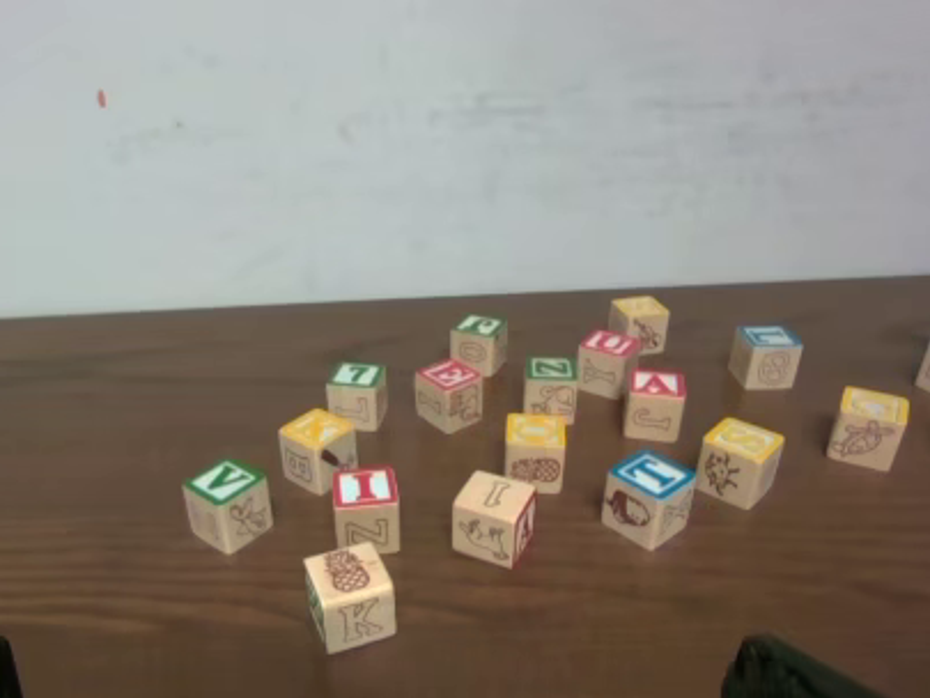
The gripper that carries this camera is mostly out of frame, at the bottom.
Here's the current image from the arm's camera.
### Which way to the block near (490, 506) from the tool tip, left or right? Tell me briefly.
right

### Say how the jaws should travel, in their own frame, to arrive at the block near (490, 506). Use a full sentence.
It's 56 mm right, 113 mm down and 213 mm forward in the gripper's frame.

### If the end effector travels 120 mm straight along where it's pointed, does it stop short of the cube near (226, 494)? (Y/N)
Y

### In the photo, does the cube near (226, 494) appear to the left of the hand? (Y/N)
Y

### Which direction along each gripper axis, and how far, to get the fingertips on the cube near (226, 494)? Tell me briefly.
Move 66 mm left, 117 mm down and 229 mm forward.

